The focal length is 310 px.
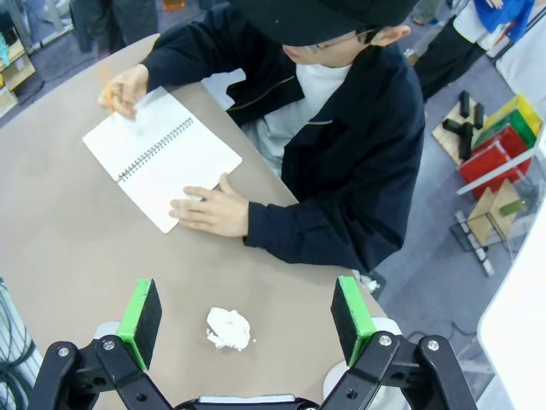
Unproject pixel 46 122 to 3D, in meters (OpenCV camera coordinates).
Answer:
(-0.513, -0.204, 0.551)

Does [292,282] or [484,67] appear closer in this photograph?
[292,282]

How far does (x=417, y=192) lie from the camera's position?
1756 mm

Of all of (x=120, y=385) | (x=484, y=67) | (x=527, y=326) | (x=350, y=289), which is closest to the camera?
(x=120, y=385)

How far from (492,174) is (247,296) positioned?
1.717 metres

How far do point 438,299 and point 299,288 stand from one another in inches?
55.76

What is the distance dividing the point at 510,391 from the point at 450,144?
177.2cm

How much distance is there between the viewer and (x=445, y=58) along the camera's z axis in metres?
1.343

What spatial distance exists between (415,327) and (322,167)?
1.319 meters

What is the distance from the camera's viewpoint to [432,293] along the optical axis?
5.204 ft

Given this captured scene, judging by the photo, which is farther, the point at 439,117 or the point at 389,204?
the point at 439,117

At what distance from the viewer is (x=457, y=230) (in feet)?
5.740

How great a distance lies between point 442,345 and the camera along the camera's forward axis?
0.282 ft

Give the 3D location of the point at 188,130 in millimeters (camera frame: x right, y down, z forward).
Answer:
(-174, -169, 607)

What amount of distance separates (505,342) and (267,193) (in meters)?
0.756

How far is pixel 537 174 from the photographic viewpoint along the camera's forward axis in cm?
213.0

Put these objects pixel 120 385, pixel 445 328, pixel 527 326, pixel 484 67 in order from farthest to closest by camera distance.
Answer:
pixel 484 67
pixel 445 328
pixel 527 326
pixel 120 385

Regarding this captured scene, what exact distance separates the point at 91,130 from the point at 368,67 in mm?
558

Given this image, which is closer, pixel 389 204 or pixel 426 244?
pixel 389 204

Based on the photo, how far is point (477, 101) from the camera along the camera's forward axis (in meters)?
2.215

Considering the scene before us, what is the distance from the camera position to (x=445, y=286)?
161.8 centimetres

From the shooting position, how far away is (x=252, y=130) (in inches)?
32.94

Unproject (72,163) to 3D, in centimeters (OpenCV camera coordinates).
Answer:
(-41.0, -10.1, 54.1)
